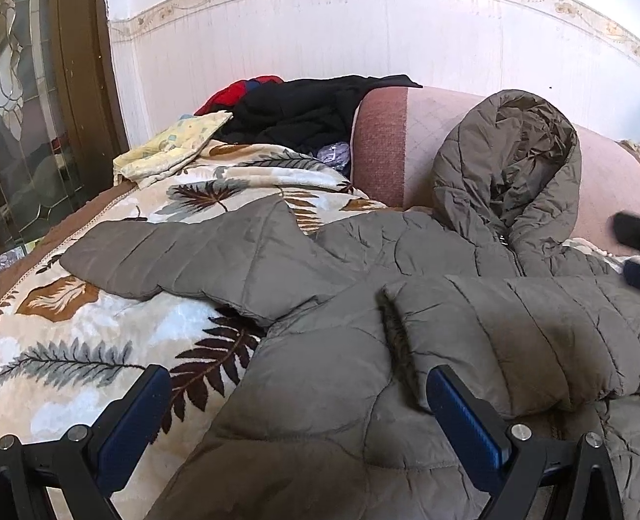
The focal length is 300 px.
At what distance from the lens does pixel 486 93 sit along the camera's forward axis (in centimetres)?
60.4

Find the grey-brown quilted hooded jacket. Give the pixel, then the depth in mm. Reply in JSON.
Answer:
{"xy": [351, 323], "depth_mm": 239}

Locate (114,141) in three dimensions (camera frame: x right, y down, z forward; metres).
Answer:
(-0.730, -0.447, 0.848)

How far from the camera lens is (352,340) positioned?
0.226 m

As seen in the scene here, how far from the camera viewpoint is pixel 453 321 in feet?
0.637

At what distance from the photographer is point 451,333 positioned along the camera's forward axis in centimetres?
18.9

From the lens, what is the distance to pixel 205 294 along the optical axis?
0.789 feet

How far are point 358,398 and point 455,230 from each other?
0.879 ft

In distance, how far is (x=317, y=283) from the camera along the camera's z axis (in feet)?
0.850

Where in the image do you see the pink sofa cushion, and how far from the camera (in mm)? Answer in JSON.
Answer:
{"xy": [385, 146], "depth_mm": 511}

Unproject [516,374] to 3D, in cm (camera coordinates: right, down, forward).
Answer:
(14.1, 7.8, 17.0)

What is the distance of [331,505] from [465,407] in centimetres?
11.0

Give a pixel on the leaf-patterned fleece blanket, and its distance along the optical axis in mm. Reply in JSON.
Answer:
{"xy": [72, 343], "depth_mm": 241}

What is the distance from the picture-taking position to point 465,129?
36.0 centimetres

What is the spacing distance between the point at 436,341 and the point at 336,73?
74.7 centimetres

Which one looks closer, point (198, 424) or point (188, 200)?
point (198, 424)

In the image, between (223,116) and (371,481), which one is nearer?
(371,481)

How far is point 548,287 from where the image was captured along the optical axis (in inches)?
9.10

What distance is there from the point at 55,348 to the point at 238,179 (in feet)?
1.290

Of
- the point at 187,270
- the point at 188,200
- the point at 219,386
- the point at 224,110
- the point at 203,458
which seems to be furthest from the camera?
the point at 224,110
